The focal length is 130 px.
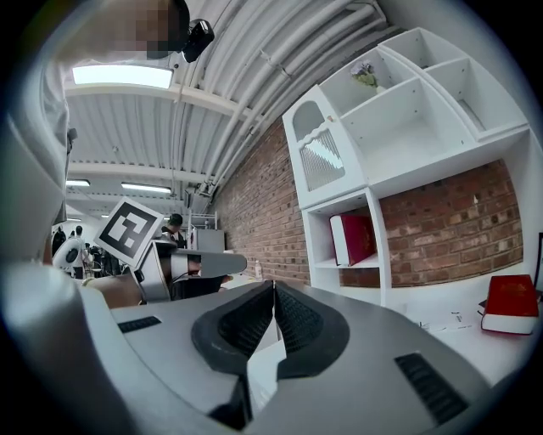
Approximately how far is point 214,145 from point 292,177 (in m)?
1.81

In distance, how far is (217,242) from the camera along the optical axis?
2.23 metres

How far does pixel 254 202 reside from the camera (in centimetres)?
158.1

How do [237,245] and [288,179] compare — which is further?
[237,245]

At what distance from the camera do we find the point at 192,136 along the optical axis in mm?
1708

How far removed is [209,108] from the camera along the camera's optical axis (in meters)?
1.19

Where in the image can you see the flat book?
(508, 302)

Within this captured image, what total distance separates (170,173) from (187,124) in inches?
53.98

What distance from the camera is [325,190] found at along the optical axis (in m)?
0.48

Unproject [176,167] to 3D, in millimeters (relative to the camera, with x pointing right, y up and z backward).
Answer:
(-2156, 1120, -2349)

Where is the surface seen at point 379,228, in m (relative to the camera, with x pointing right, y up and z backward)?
(0.339, -0.032, -0.341)

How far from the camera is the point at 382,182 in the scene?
0.34 meters

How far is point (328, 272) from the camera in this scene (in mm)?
573

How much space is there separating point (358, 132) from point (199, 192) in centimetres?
328.1

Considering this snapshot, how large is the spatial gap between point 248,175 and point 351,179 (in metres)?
1.62

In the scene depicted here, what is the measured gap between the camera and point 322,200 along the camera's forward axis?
49.4cm

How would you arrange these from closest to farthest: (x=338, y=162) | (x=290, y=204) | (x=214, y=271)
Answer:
(x=214, y=271)
(x=338, y=162)
(x=290, y=204)

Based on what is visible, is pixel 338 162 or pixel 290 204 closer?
pixel 338 162
